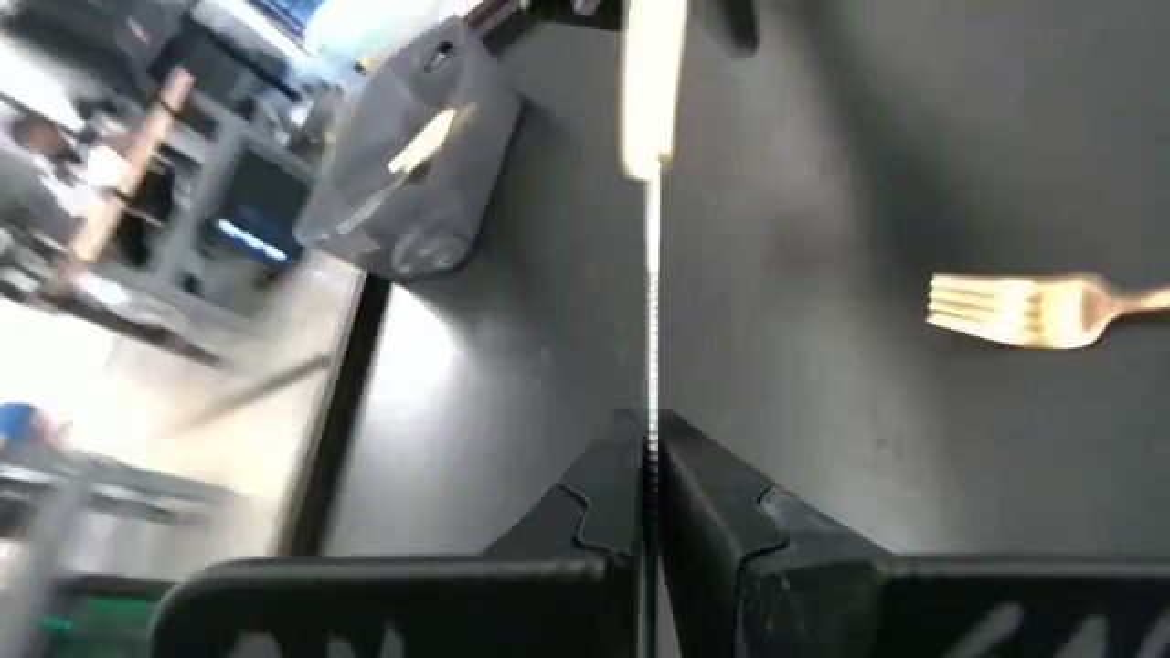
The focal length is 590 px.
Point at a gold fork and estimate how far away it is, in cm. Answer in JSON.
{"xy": [1046, 311], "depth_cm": 19.1}
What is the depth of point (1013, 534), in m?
0.176
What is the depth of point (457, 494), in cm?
34.7
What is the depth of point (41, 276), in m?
2.875
